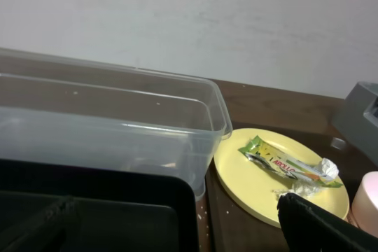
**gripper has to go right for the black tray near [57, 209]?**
No

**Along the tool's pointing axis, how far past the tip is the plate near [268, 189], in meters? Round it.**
Approximately 0.17 meters

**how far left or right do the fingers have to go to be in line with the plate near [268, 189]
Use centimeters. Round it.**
Right: 12 centimeters

